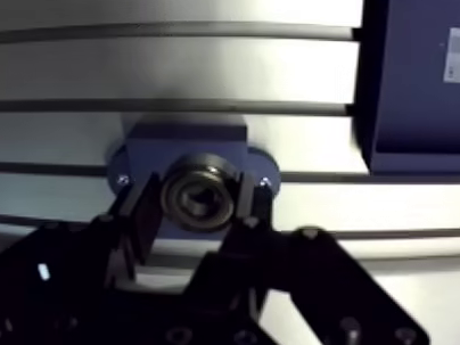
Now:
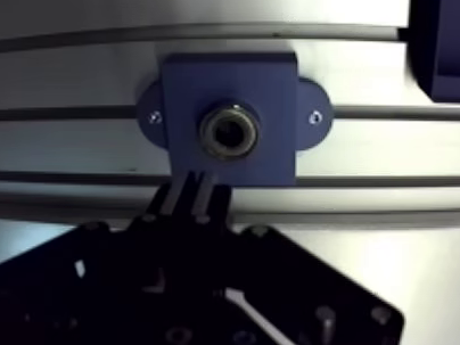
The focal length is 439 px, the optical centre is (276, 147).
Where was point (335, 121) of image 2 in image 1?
[283, 185]
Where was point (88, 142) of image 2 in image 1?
[66, 196]
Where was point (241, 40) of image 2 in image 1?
[201, 114]
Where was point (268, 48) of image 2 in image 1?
[223, 121]
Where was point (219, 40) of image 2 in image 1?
[179, 112]
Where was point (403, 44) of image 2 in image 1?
[349, 119]
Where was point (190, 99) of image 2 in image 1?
[155, 170]
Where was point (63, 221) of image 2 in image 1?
hidden
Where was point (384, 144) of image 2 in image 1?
[330, 204]
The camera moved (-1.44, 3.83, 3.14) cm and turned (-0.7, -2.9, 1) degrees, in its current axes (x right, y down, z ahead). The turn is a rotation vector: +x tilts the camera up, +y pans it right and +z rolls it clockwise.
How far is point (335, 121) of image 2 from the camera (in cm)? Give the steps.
In image 1: (283, 185)
Lens distortion: small
Without the rotation = (283, 185) rotated by (0.7, 2.9, -1) degrees = (306, 179)
Disparity in y = 179 - 121 = 58 px
Pixels from centre = 179 - 147 = 32 px
Depth = (focal length × move down - pixels from centre × move ahead) / disparity = (439 × 3.83 - 32 × 3.14) / 58 = (1681.37 - 100.48) / 58 = 1580.89 / 58 = 27.3 cm
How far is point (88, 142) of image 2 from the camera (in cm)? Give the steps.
In image 1: (66, 196)
Lens distortion: too large to triangulate
Depth by eye ≈ 27.6 cm
